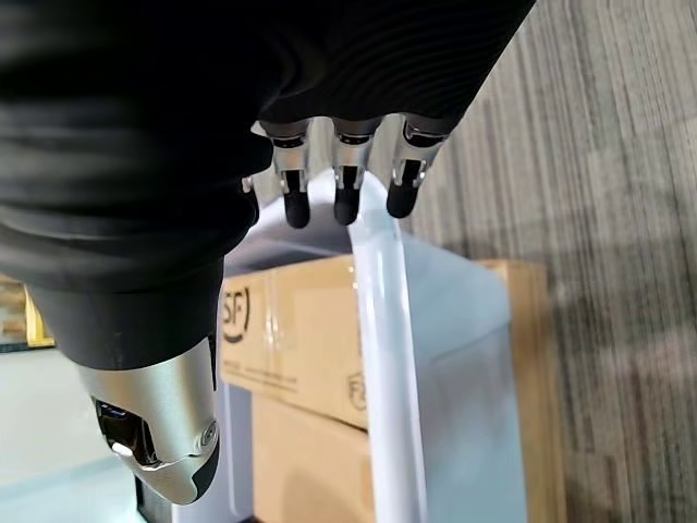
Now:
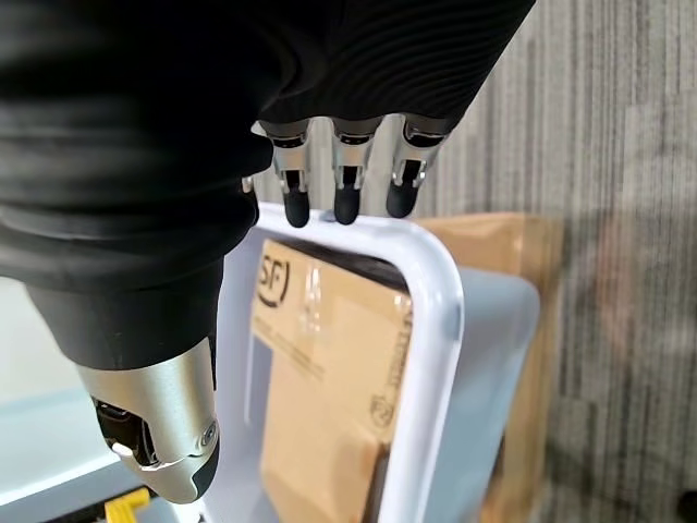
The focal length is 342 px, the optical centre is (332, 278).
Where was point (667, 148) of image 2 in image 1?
[634, 187]
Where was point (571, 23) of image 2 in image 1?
[521, 82]
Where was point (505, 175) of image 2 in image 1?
[480, 224]
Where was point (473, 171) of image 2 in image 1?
[447, 222]
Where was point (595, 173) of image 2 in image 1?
[567, 216]
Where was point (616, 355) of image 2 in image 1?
[625, 401]
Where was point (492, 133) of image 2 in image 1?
[461, 185]
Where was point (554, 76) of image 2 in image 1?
[513, 130]
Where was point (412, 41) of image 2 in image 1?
on the gripper
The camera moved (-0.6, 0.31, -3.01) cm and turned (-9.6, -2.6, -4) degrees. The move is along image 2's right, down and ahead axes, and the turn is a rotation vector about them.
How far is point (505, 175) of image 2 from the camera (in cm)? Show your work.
Same point in image 1: (480, 224)
Lens distortion: small
Without the rotation = (480, 224) rotated by (9.6, 2.6, 4) degrees = (511, 173)
Shift in x = 511 - 505 = 6 px, too small to triangulate
Depth ≈ 59.1 cm
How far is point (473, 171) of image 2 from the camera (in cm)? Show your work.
Same point in image 1: (447, 222)
Lens distortion: small
Without the rotation = (447, 222) rotated by (9.6, 2.6, 4) degrees = (476, 169)
Shift in x = 476 - 473 = 3 px, too small to triangulate
Depth ≈ 63.3 cm
